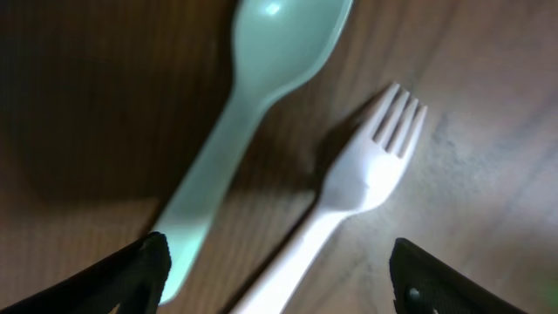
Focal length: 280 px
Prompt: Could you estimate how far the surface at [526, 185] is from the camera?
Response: 12.8 centimeters

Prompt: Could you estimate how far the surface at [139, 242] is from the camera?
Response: 8.6 centimeters

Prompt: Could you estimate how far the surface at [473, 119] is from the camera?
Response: 11.7 centimeters

